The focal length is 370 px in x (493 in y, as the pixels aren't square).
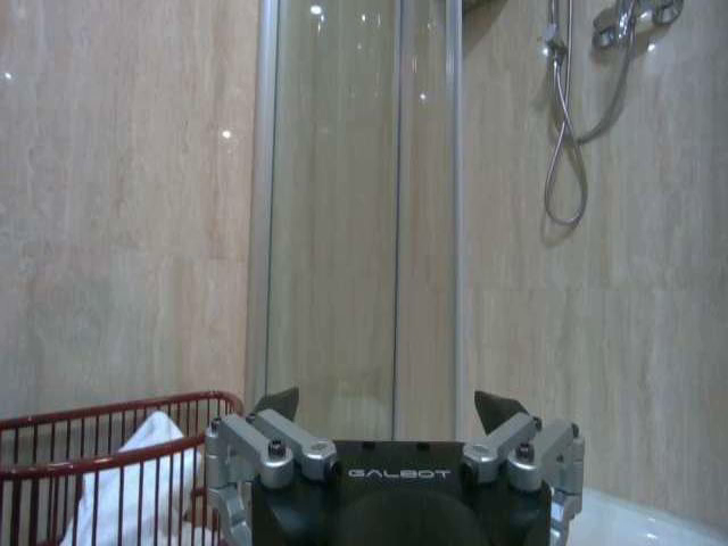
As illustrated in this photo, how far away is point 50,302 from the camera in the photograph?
43.4cm

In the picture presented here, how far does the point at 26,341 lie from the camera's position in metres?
0.422

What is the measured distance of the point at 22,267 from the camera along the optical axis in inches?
16.58

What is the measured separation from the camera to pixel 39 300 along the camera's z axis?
1.409 feet

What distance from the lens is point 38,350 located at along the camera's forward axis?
16.81 inches

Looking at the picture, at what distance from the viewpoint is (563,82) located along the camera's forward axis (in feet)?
2.110
